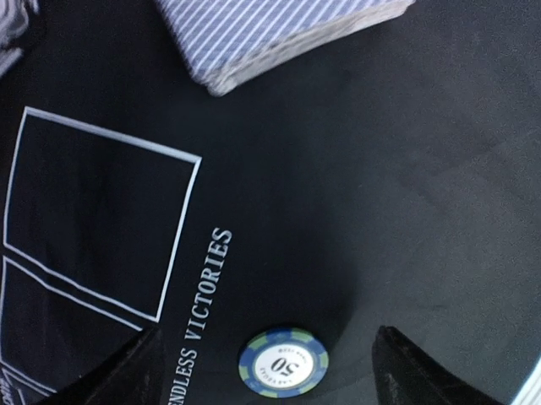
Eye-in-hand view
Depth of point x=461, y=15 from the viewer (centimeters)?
Point x=461, y=15 sits about 9.9 centimeters away.
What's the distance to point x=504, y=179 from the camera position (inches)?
I'd say 4.3 inches.
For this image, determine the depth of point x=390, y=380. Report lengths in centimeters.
It's about 7.6 centimeters away.
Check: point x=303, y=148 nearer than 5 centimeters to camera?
no
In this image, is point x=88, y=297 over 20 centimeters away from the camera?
no
